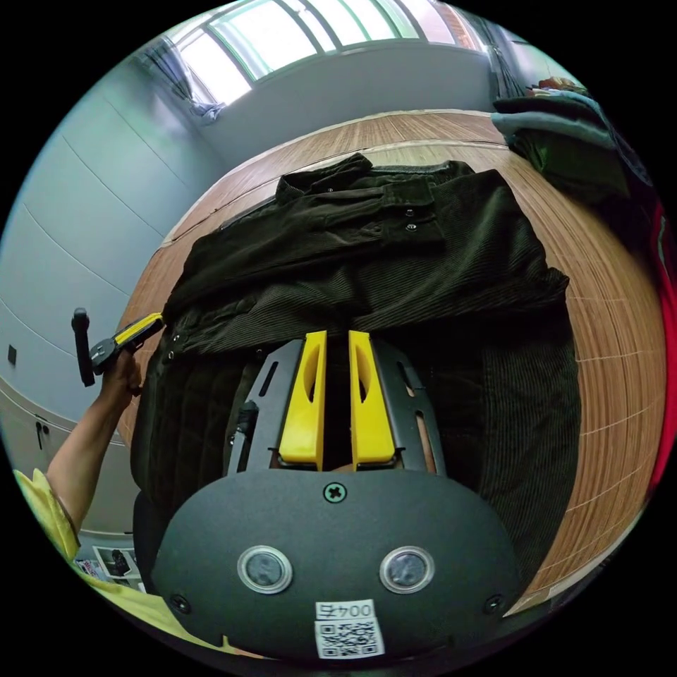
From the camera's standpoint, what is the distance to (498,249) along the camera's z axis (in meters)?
0.14

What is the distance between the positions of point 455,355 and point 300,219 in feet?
0.90

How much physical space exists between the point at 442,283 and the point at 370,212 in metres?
0.14

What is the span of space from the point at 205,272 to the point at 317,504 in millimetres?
382

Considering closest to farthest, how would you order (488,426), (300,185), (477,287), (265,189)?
(488,426)
(477,287)
(300,185)
(265,189)

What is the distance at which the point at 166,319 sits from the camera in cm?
30.1

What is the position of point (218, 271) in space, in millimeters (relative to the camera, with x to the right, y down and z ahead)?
(-199, -117, 276)

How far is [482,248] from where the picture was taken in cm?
14.6

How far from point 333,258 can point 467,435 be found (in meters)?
0.21

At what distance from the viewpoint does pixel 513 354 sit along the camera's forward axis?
0.12m

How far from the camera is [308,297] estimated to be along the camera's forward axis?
19.8 cm

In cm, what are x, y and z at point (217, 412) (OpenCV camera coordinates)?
(-14.3, 8.2, 19.8)

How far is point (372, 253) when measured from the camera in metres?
0.20

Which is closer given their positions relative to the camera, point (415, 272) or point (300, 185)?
point (415, 272)

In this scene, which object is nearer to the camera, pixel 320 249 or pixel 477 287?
pixel 477 287

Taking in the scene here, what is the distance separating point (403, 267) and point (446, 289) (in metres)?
0.05

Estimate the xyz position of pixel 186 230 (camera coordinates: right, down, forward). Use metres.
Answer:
(-0.694, -0.513, 0.646)

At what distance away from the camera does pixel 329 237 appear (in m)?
0.22

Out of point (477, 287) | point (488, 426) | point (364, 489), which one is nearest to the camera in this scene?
point (364, 489)

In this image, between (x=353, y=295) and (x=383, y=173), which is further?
(x=383, y=173)

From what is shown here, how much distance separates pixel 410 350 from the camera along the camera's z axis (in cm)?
14.9

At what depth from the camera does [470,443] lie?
4.32 inches

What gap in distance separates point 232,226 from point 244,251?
0.18 meters
